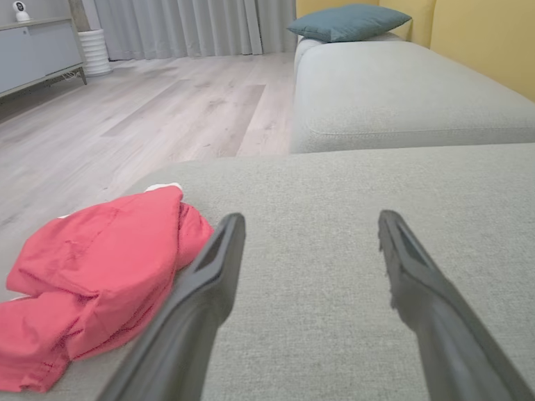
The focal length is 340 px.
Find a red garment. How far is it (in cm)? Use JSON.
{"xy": [101, 258], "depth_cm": 26.4}
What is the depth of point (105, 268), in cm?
25.3
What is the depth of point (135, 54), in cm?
359.0
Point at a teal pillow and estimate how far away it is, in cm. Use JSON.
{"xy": [354, 22], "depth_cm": 161.3}
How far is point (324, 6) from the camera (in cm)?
260.5
